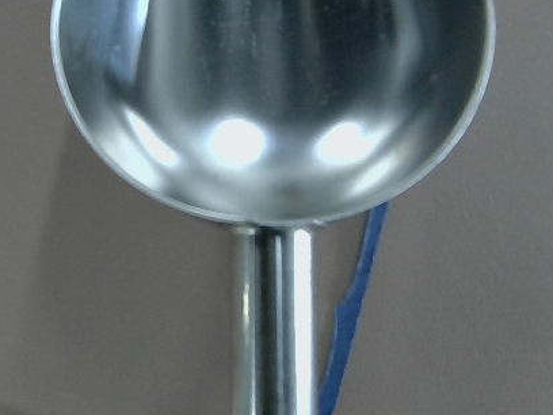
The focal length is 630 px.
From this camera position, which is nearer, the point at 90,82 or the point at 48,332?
the point at 90,82

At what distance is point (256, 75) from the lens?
0.163 m

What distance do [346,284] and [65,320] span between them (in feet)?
0.364

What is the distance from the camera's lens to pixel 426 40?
161 millimetres

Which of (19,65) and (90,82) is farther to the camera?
(19,65)

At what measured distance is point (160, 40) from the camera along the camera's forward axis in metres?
0.161

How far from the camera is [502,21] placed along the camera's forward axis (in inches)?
9.86

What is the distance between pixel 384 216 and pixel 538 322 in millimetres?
68

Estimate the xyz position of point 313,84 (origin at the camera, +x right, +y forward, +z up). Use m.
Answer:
(0.010, 0.163, 0.032)

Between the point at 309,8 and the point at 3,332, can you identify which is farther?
the point at 3,332

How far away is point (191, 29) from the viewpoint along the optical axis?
0.164m

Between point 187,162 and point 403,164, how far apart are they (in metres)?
0.052

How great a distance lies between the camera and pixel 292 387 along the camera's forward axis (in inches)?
4.74

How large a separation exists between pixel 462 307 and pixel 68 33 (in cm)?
17.4

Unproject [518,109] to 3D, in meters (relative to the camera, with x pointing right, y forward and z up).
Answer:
(0.092, 0.249, 0.038)

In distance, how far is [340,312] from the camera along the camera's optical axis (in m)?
0.244

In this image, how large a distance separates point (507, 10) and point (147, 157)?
0.169 m

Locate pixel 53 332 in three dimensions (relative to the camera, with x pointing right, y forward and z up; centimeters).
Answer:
(-8.8, 24.3, -5.0)

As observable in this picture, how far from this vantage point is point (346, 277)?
0.803ft

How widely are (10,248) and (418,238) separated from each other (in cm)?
16.1

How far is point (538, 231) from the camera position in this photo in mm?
246
